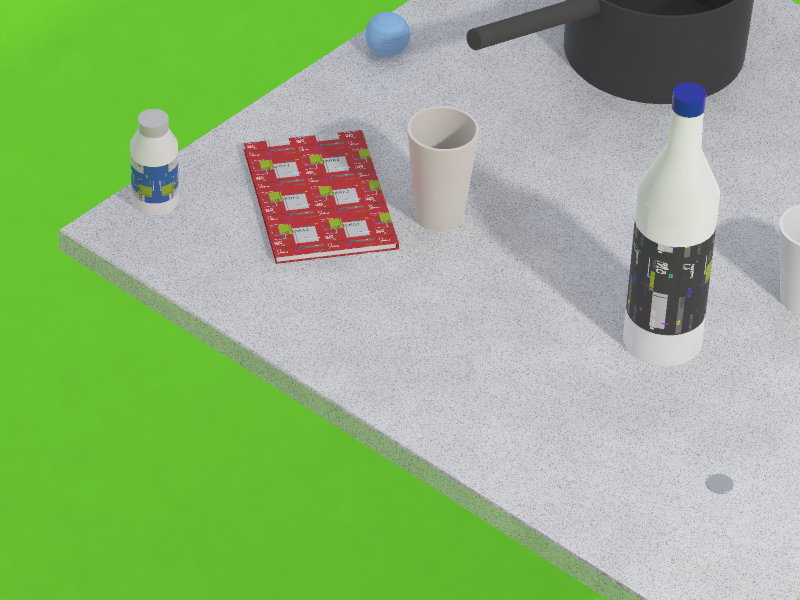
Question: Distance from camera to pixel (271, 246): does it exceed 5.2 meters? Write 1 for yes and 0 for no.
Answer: 0

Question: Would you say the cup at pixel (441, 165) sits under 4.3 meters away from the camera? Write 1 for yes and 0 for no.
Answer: 1

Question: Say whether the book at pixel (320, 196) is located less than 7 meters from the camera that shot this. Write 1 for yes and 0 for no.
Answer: 1

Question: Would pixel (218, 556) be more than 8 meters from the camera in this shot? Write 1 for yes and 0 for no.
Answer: 0

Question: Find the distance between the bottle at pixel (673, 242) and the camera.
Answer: 3.03 meters

